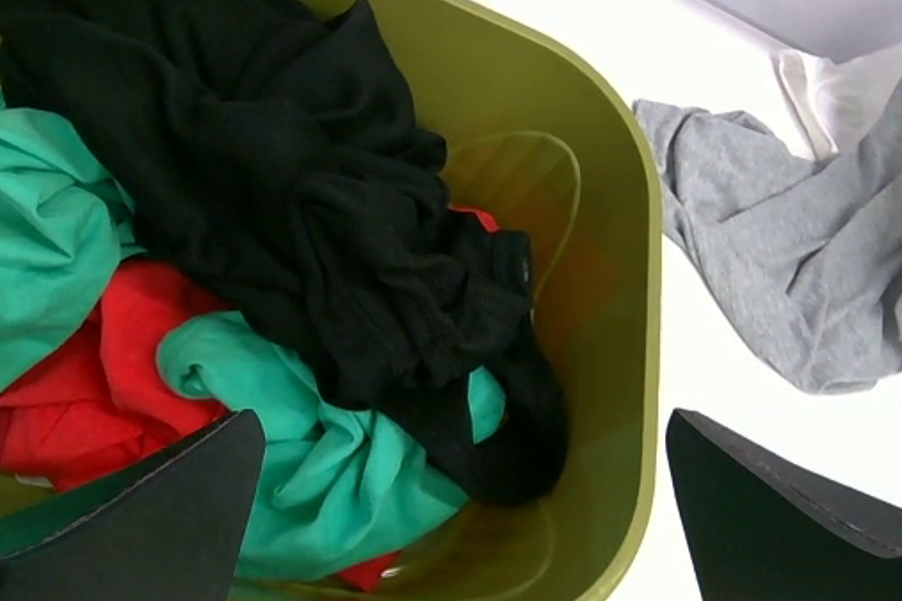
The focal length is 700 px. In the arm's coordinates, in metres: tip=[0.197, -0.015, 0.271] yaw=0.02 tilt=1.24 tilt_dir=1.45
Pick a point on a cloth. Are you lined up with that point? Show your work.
Cloth: pixel (13, 228)
Where the gripper would land if it went straight down: (320, 497)
Offset right in the picture: about -0.126 m
Offset up in the picture: about 0.091 m
Picture right, in the arm's axes = (cos(yaw), sin(yaw)) = (cos(0.02), sin(0.02)) = (1.000, 0.020)
Picture up, in the arm's axes = (-sin(yaw), cos(yaw)) = (-0.020, 1.000)
Move = offset right * picture right + offset up * picture up = -0.126 * (1.000, 0.020) + 0.091 * (-0.020, 1.000) = (-0.128, 0.088) m
Goal = tip + move = (0.197, -0.015) + (-0.128, 0.088) = (0.069, 0.073) m
Distance to move = sqrt((-0.128)^2 + 0.088^2) = 0.155 m
Lined up (within 0.02 m)? 0.155 >= 0.02, so no
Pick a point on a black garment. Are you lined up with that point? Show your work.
Black garment: pixel (255, 127)
Where the gripper would land if it went straight down: (320, 497)
Offset right in the picture: about -0.047 m
Offset up in the picture: about 0.122 m
Picture right, in the arm's axes = (cos(yaw), sin(yaw)) = (cos(0.02), sin(0.02)) = (1.000, 0.020)
Picture up, in the arm's axes = (-sin(yaw), cos(yaw)) = (-0.020, 1.000)
Move = offset right * picture right + offset up * picture up = -0.047 * (1.000, 0.020) + 0.122 * (-0.020, 1.000) = (-0.049, 0.121) m
Goal = tip + move = (0.197, -0.015) + (-0.049, 0.121) = (0.148, 0.106) m
Distance to move = sqrt((-0.049)^2 + 0.121^2) = 0.131 m
Lined up (within 0.02 m)? 0.131 >= 0.02, so no
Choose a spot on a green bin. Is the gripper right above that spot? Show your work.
Green bin: pixel (499, 580)
Where the gripper would land if it went straight down: (320, 497)
Offset right in the picture: about 0.081 m
Offset up in the picture: about -0.033 m
Picture right, in the arm's axes = (cos(yaw), sin(yaw)) = (cos(0.02), sin(0.02)) = (1.000, 0.020)
Picture up, in the arm's axes = (-sin(yaw), cos(yaw)) = (-0.020, 1.000)
Move = offset right * picture right + offset up * picture up = 0.081 * (1.000, 0.020) + (-0.033) * (-0.020, 1.000) = (0.082, -0.031) m
Goal = tip + move = (0.197, -0.015) + (0.082, -0.031) = (0.279, -0.046) m
Distance to move = sqrt(0.082^2 + (-0.031)^2) = 0.088 m
Lined up (within 0.02 m)? 0.088 >= 0.02, so no
